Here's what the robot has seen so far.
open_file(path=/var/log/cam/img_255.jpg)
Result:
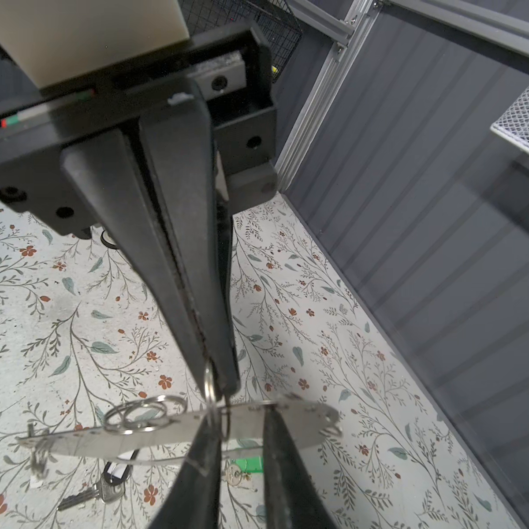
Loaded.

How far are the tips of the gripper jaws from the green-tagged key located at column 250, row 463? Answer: approximately 29.3 centimetres
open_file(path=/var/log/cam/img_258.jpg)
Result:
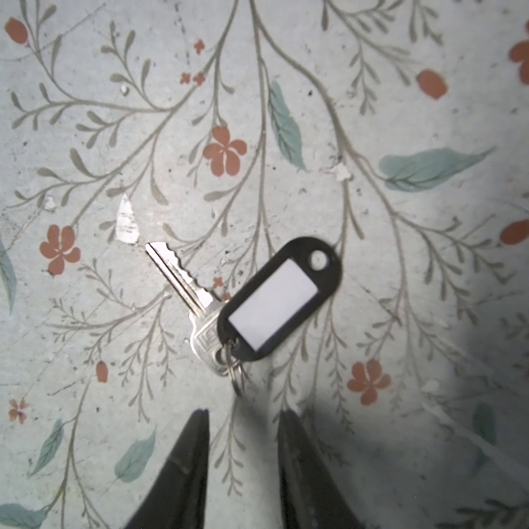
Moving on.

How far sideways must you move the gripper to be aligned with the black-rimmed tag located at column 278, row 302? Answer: 1.3 centimetres to the right
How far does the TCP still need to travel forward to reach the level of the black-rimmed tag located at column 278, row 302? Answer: approximately 2.4 centimetres
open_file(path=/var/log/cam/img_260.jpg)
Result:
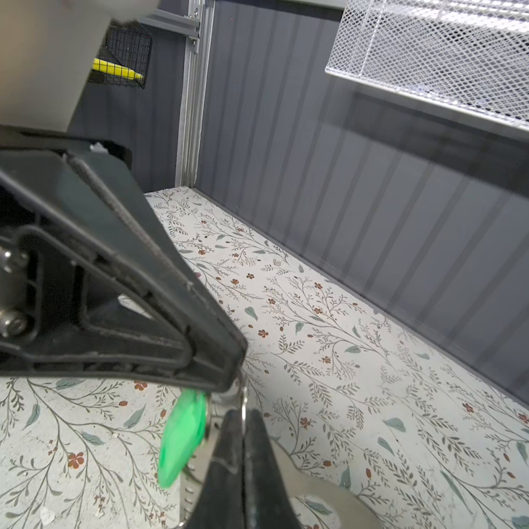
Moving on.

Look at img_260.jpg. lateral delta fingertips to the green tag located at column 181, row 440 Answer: 1.8 centimetres to the left
